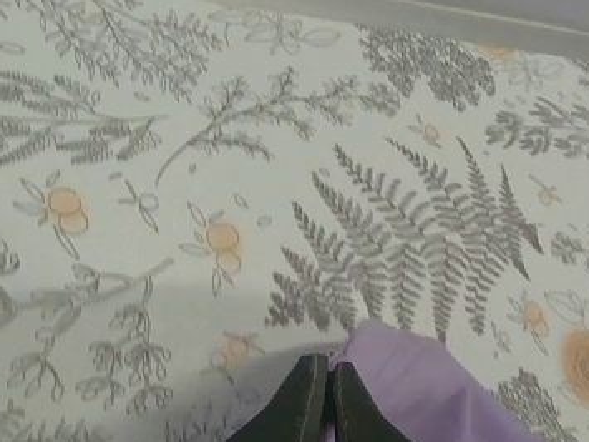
Prompt: depth of the point at (40, 98)
Use inches.
Response: 9.6 inches

Prompt: Out of the point at (158, 54) and the point at (586, 218), which is closer in?
Response: the point at (158, 54)

Prompt: What's the camera's distance to the point at (271, 240) (inches)?
Response: 10.3 inches

Prompt: Distance between the point at (229, 231) and the point at (304, 409) please
Use inches.
Response: 6.0 inches

Prompt: In three-dimensional space, how far apart are the point at (271, 240) and the point at (40, 98) (inches)?
Response: 3.9 inches

Prompt: what depth is the point at (304, 409) at
Use inches.
Response: 4.2 inches

Prompt: What's the 3D distance the point at (181, 72) to the point at (158, 54) (inches)?
Response: 0.4 inches

Prompt: Let me know whether the point at (229, 231) is farther from the camera than 20 inches. (Y/N)
Response: N

